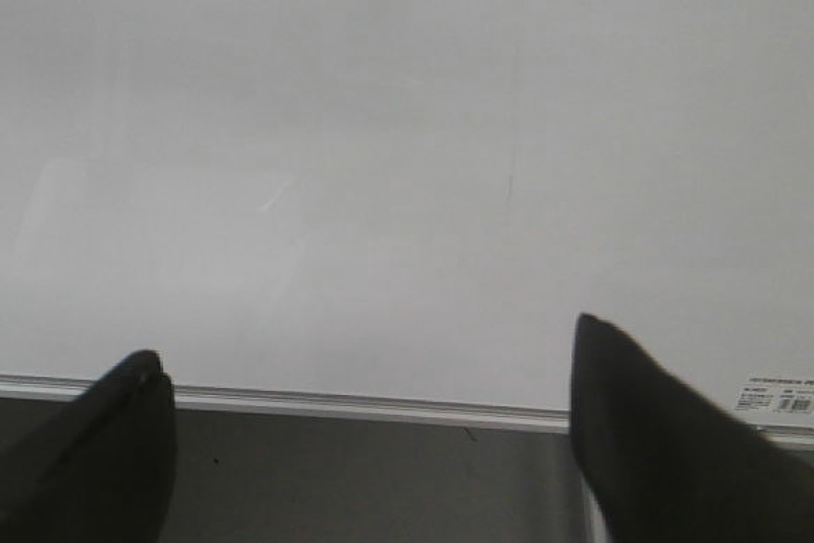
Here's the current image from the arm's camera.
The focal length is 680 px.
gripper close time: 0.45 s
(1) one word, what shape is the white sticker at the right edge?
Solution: Rectangular
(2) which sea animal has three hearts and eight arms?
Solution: An octopus has three hearts and eight arms.
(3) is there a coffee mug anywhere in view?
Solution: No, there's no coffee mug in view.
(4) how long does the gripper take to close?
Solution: The gripper takes 0.45 s to close.
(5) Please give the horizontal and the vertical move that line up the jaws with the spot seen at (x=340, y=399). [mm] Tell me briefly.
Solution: Shift it 18 millimetres to the left and 173 millimetres down.
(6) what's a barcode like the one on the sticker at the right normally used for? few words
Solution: Scanning to identify a product
